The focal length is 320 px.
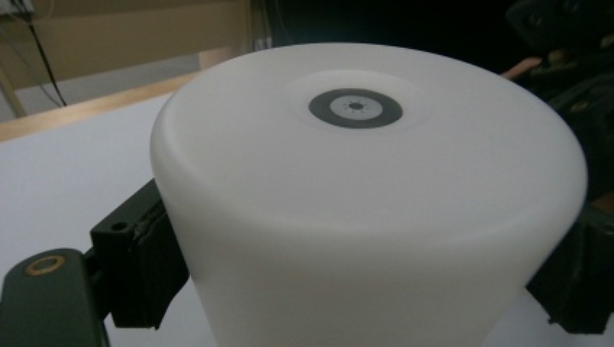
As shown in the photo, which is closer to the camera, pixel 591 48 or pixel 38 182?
pixel 591 48

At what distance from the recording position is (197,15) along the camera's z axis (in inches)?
63.33

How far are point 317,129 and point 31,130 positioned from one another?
42.2cm

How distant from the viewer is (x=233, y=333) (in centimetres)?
6.8

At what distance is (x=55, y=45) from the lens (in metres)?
1.242

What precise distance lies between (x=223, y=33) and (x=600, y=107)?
6.285ft

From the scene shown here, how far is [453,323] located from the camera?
0.053m

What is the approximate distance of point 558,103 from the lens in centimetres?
12.5

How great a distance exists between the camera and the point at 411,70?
0.262 ft

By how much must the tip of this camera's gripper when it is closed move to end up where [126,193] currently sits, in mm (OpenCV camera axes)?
(-154, 8, 137)

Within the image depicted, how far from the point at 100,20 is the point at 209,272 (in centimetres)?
165.1

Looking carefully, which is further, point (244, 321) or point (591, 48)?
point (591, 48)

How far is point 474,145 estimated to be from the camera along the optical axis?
0.057 metres

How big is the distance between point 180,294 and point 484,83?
183mm

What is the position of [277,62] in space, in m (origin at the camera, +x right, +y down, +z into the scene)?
(-0.008, -0.029, 0.083)

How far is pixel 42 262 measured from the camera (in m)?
0.063

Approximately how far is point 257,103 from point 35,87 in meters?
1.665

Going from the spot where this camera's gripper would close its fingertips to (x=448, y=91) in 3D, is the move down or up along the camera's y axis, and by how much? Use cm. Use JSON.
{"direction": "up", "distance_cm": 2.6}

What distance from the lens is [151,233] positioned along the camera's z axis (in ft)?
0.228

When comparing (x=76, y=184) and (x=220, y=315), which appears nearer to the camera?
(x=220, y=315)

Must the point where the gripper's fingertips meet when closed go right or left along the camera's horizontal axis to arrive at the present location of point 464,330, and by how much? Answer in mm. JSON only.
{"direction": "right", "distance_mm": 19}

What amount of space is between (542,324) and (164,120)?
217mm

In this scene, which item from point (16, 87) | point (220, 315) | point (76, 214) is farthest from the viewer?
point (16, 87)

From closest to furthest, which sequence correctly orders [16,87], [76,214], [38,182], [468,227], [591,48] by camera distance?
[468,227] < [591,48] < [76,214] < [38,182] < [16,87]

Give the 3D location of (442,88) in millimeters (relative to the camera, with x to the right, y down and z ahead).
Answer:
(31, -20, 73)

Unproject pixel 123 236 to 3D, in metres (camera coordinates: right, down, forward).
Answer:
(-0.038, 0.013, 0.065)

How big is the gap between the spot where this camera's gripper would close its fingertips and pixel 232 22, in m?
1.917
